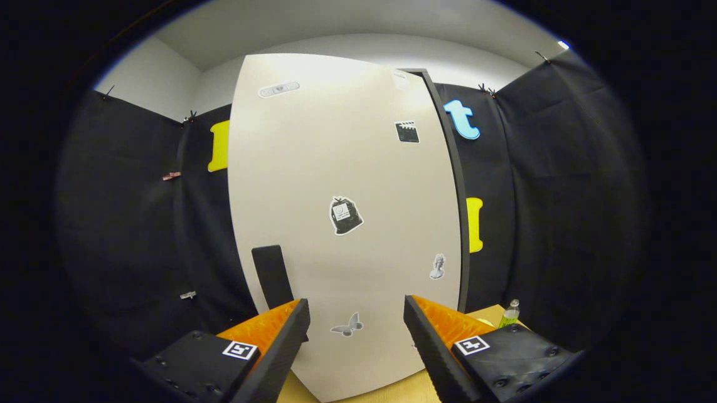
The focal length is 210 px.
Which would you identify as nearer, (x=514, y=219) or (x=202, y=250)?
(x=202, y=250)

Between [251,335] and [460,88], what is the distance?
145.0 centimetres

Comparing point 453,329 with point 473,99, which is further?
point 473,99

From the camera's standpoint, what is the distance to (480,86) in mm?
995

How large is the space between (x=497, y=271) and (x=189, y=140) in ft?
6.04

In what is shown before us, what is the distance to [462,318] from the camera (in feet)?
0.30

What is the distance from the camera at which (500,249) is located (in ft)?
3.03

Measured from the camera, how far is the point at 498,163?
3.103 feet

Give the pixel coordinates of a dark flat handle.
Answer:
(271,275)

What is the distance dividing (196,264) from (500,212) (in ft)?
4.98

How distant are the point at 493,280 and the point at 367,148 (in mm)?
1156

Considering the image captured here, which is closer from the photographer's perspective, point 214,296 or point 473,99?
point 214,296

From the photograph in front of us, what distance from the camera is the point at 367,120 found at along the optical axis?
0.30m

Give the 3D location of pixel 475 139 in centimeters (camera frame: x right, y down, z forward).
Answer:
(63.9, -39.9, 95.0)

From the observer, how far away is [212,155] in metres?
0.73

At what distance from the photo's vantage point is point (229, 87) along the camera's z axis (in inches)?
31.56

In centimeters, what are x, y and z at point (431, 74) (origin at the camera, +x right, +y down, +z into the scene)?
(45.6, -92.9, 99.8)

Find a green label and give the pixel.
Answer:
(510, 314)

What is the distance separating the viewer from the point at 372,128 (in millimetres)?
300
